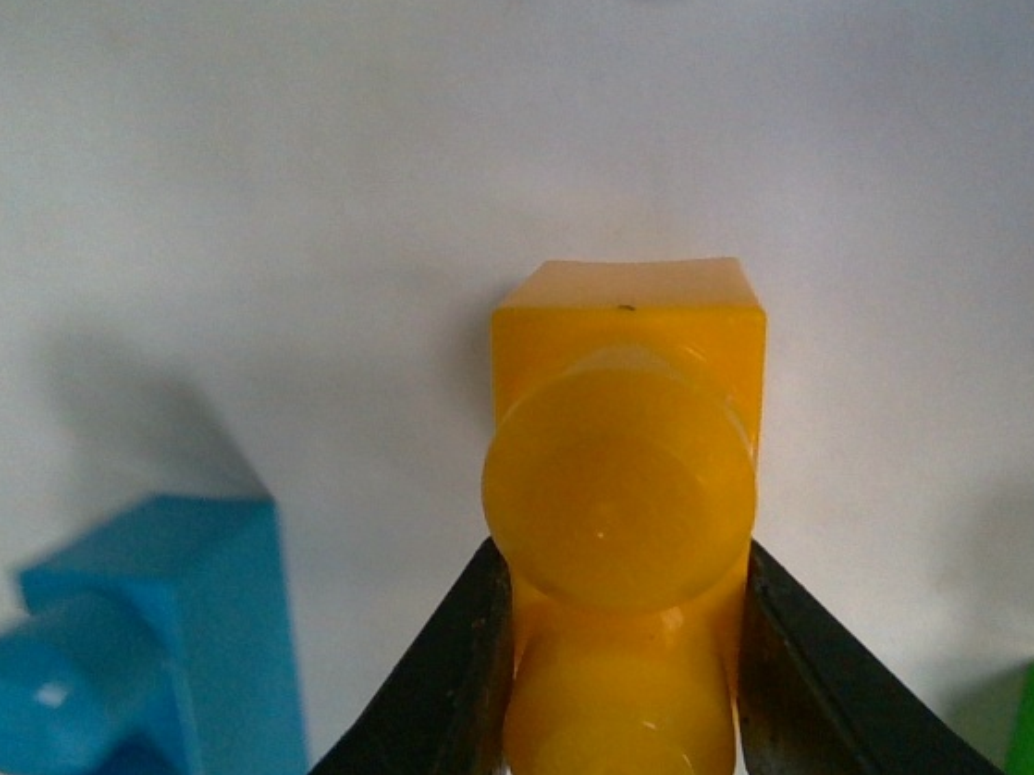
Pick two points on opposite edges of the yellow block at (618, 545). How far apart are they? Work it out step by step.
True size: about 2.7 cm
Endpoints: (494, 538), (745, 553)
Size in the image = sqrt((745 - 494)^2 + (553 - 538)^2) = 251 px
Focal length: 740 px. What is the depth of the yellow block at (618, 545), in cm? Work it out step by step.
Depth = focal length * true size / size in the image = 740 * 2.7 / 251 = 8.0 cm
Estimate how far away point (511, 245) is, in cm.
14.3
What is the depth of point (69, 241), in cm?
16.0
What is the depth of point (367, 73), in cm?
13.9
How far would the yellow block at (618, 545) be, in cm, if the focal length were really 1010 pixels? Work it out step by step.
Depth = focal length * true size / size in the image = 1010 * 2.7 / 251 = 10.9 cm
